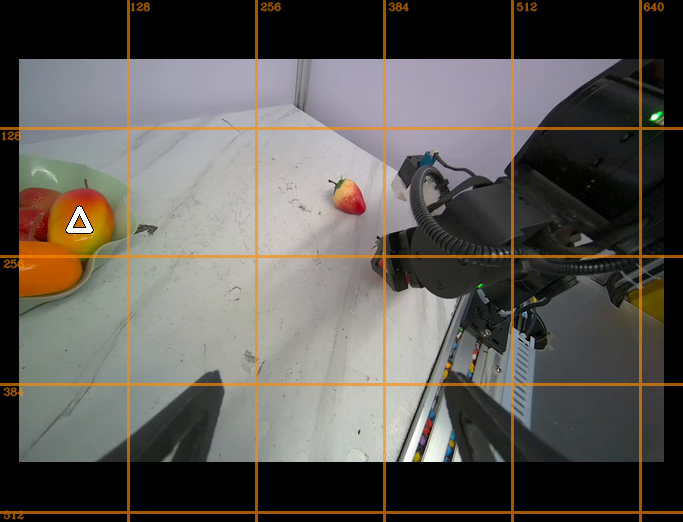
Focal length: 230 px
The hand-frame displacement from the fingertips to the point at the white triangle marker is 0.265 m to the left, 0.014 m up and 0.170 m forward.
